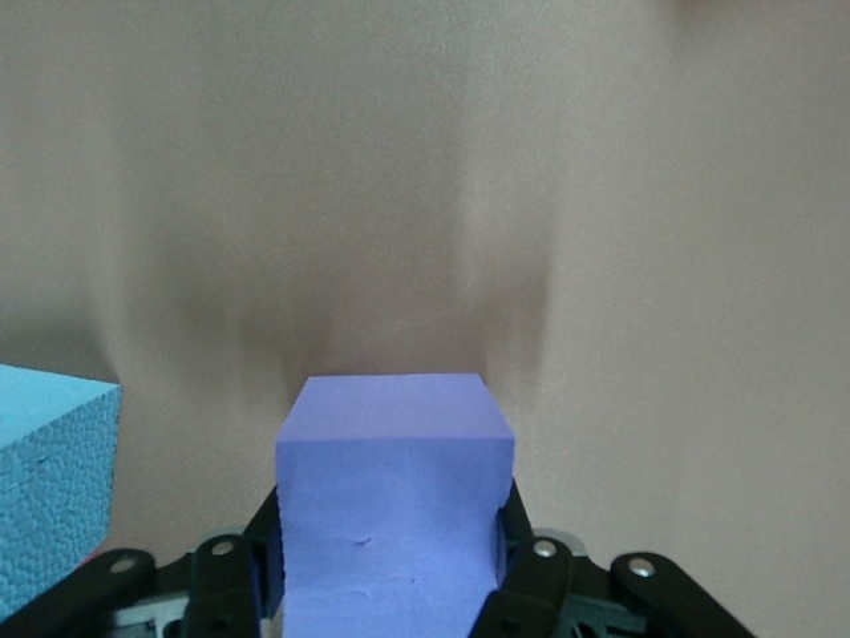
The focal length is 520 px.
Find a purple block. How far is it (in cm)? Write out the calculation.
Pixel: (396, 464)
Edge pixels: (280, 505), (501, 505)
Apparent size = 501 - 280 = 221 px
Physical size ≈ 5.5 cm
Distance from the camera = focal length * physical size / apparent size = 520 * 5.5 / 221 = 12.9 cm
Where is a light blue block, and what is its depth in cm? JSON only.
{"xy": [57, 419], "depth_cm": 15.0}
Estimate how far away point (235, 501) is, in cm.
19.0
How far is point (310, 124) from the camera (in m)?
0.168
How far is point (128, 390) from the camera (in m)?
0.181
